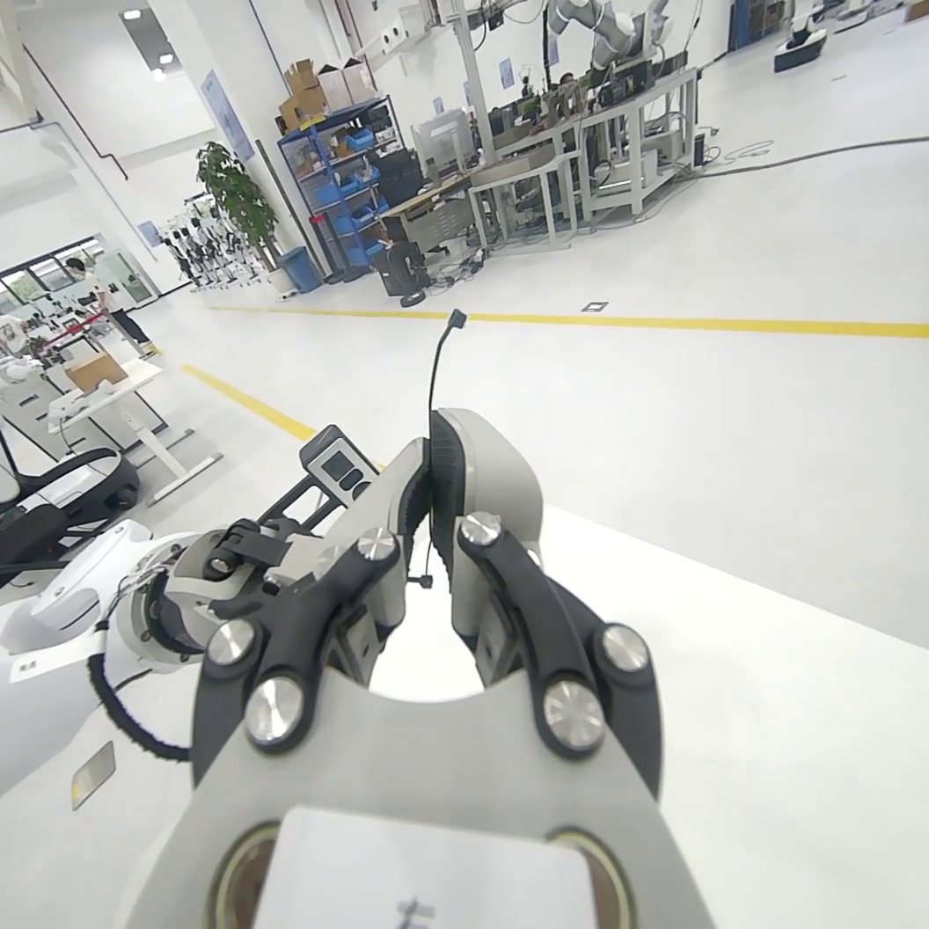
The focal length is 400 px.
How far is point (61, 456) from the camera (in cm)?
249.6
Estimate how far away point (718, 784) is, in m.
0.30
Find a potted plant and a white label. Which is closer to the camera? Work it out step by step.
Potted plant: at (223, 175), depth ≈ 465.8 cm
White label: at (341, 869), depth ≈ 4.3 cm
Compare the depths: 4.3 < 465.8
Closer to the camera: white label
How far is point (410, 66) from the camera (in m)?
4.31
